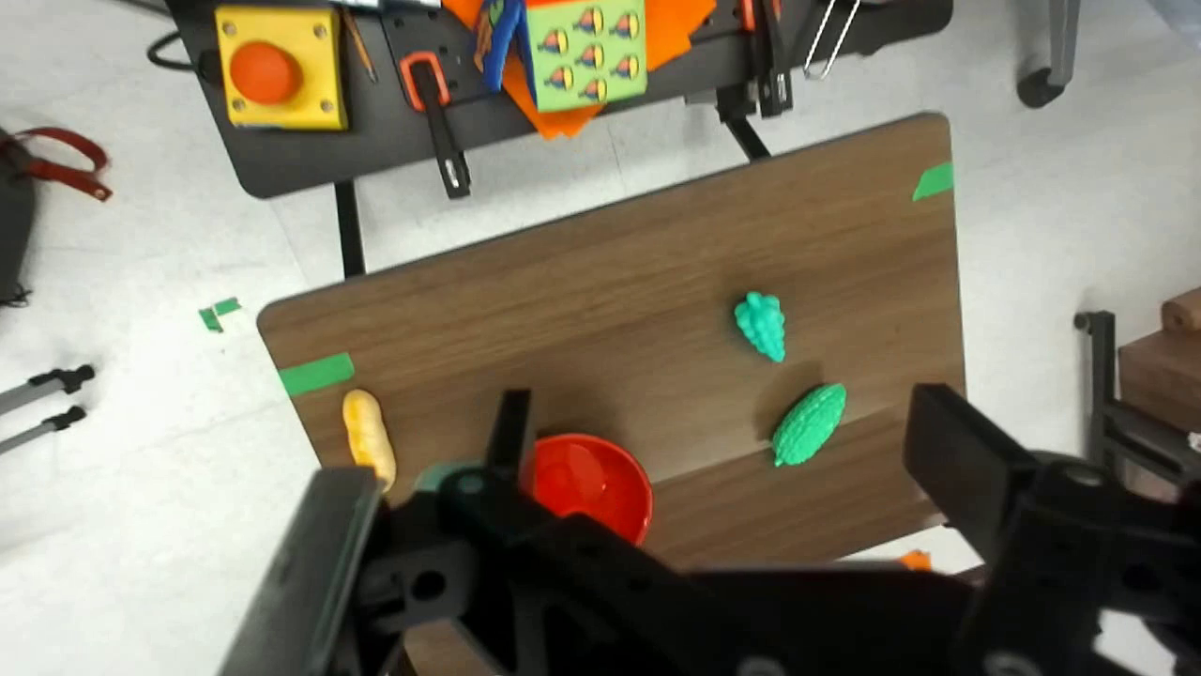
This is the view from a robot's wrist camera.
Measured across, the teal grape-like toy comes to 1.6 in.
The camera is separated from the green bumpy vegetable by 26.8 in.
In real life, the teal grape-like toy is about 2.2 in long.
Along the camera's viewing axis, the bowl is 25.9 in out.
